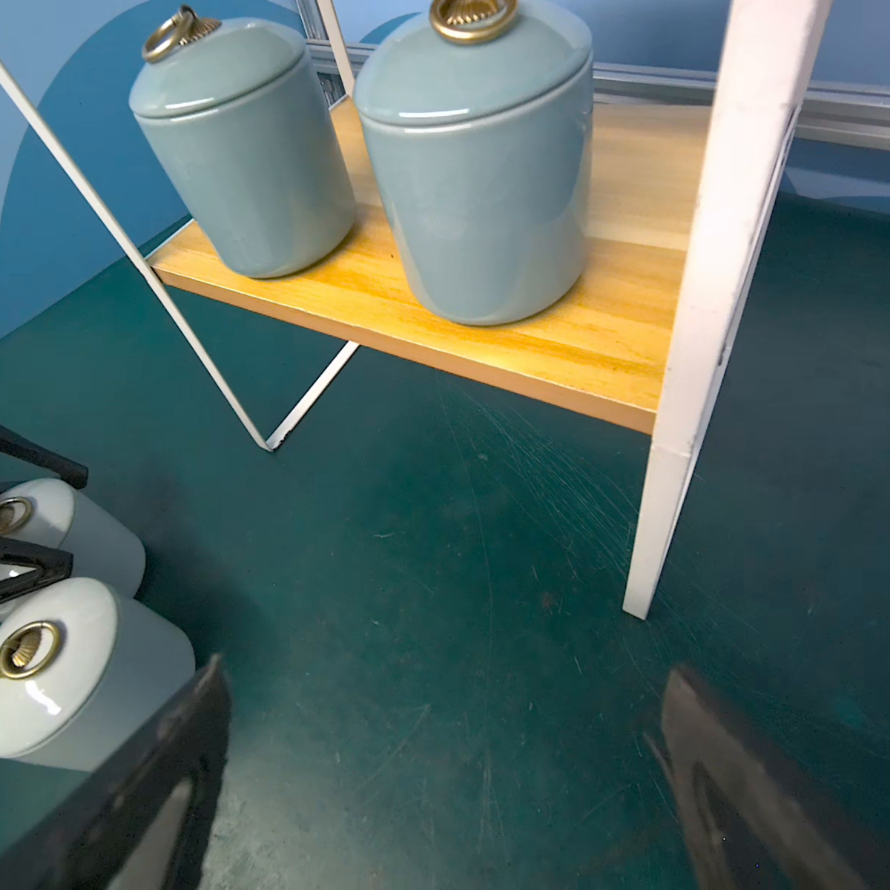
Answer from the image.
How far off is the end grey-blue canister located at (225, 97) from whoever took this picture (m)? -> It's about 0.191 metres away.
lateral delta fingertips to the white canister located at (81, 662)
(in m) -> Roughly 0.168 metres left for the white canister located at (81, 662).
To get my fingers lined up with the end grey-blue canister located at (225, 97), which way and how far do I move sideways (m)? -> My estimate is 0.082 metres left.
